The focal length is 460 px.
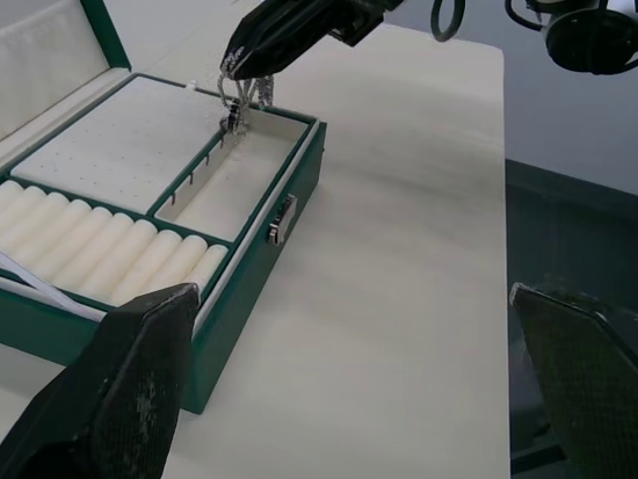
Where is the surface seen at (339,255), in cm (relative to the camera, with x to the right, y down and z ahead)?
(1.5, 1.2, 33.4)

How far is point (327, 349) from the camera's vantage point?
0.903 ft

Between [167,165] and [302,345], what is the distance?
0.14m

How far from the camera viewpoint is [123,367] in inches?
2.51

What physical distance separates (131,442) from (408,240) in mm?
305

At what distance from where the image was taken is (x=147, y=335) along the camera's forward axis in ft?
0.24

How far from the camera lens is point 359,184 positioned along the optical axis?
39.5cm

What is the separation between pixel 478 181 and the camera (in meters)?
0.42

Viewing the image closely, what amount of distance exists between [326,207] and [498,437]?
205 millimetres

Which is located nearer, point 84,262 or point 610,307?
point 610,307

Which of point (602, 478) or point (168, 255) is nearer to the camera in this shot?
point (602, 478)

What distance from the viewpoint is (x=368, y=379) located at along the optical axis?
0.867 ft

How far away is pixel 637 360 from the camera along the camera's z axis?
6.4 centimetres

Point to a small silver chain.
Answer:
(240, 100)

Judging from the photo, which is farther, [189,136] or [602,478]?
[189,136]

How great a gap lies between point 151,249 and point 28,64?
0.18 metres

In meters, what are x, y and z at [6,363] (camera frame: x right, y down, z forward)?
(-0.172, 0.068, 0.246)

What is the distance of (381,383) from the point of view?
26.3cm
